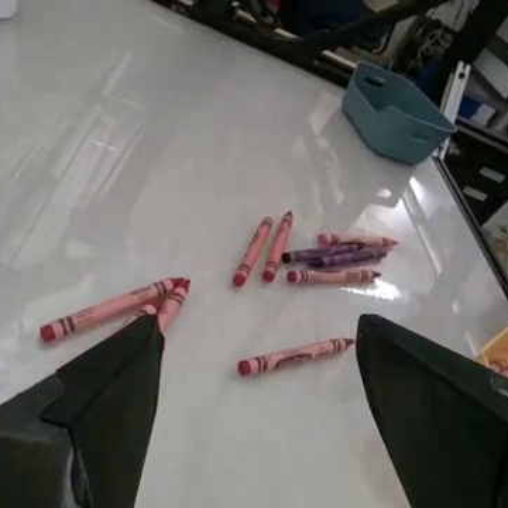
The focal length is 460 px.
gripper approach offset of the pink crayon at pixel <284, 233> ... 0.263 m
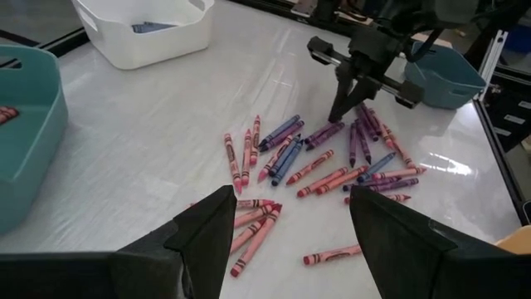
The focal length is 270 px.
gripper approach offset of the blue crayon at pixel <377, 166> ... 0.267 m
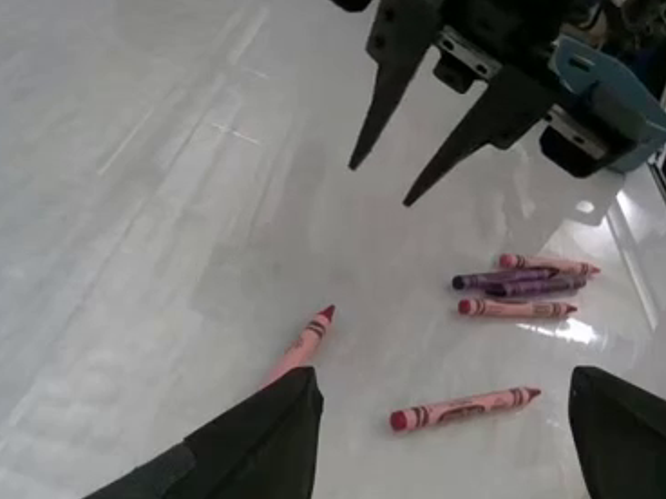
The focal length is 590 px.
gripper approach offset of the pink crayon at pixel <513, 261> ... 0.283 m
